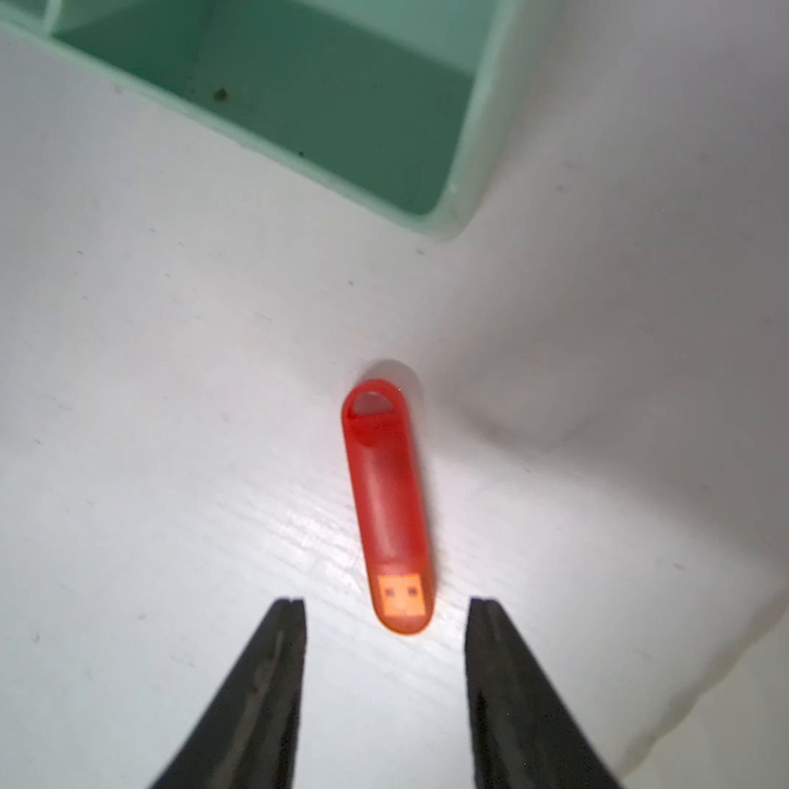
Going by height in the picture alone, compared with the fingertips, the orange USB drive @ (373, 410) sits higher.
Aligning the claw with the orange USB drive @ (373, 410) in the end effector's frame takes 1 mm left and 17 mm up.
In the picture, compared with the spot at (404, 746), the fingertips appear higher.
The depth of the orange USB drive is 128 mm.
